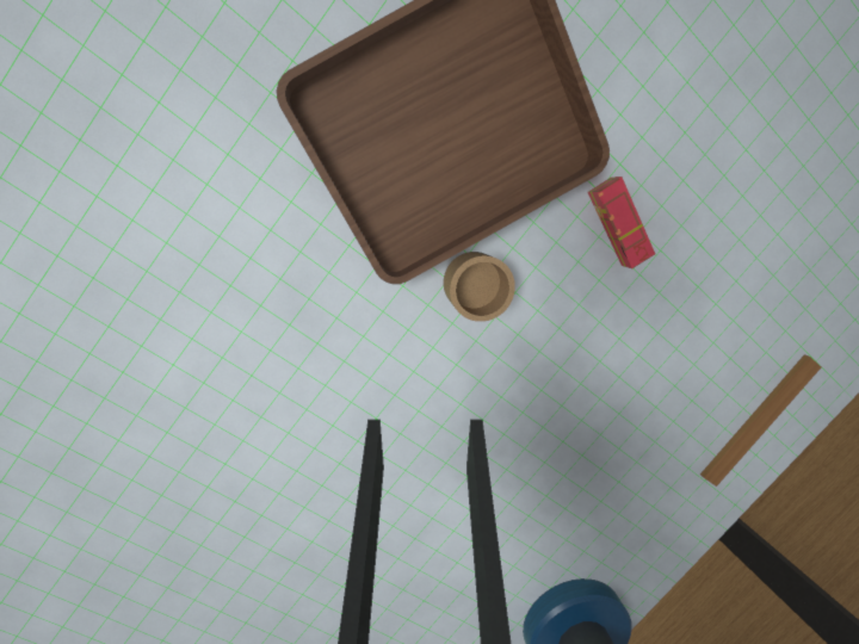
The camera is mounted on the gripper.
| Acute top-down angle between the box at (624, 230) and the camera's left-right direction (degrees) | 59 |
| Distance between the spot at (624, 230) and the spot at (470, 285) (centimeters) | 10.6 |
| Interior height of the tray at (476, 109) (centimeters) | 1.9 |
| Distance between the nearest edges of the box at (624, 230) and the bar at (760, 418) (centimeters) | 16.8 |
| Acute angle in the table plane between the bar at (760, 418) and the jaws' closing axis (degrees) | 54 |
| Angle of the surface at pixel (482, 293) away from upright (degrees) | 90 |
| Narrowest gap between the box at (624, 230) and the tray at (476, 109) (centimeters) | 1.1 |
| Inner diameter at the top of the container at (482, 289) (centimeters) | 3.4 |
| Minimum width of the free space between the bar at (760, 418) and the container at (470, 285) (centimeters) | 23.5 |
